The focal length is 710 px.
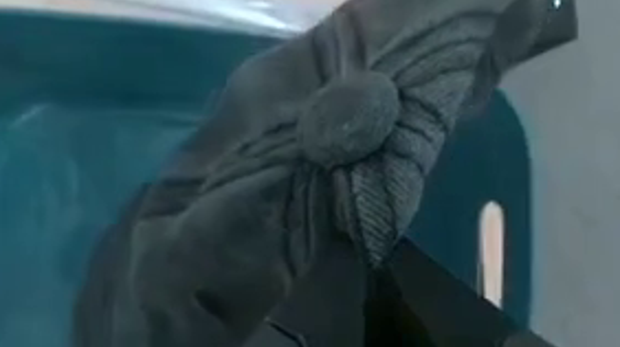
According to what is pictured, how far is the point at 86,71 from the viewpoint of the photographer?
1.112 feet

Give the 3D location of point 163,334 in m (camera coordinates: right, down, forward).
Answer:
(-0.025, 0.027, 0.123)

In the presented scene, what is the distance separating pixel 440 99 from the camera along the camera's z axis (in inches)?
4.27

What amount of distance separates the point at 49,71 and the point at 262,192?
0.848 feet

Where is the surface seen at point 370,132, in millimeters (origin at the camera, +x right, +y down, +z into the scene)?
(9, -6, 102)

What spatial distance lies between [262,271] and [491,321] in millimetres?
45

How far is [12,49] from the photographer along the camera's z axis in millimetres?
304

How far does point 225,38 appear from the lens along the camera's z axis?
0.306m

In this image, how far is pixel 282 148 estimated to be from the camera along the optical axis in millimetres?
109

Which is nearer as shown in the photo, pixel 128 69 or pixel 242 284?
pixel 242 284

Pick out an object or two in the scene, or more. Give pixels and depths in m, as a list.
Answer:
- grey hat [297, 187]: 0.107 m

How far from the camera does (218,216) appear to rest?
114mm

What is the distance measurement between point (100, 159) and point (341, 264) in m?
0.316

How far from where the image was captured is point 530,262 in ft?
1.038

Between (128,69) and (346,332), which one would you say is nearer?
(346,332)

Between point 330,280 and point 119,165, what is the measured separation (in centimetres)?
32.0

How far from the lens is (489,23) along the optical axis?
11.4cm

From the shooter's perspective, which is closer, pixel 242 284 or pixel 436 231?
pixel 242 284
